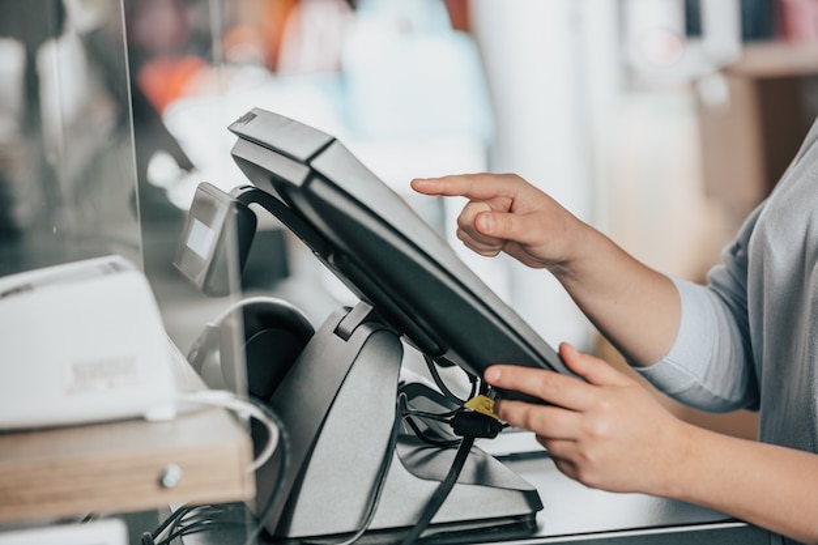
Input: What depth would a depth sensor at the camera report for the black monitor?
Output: 1.3 meters.
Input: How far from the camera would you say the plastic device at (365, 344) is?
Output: 1.4 meters.
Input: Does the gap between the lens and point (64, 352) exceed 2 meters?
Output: No.
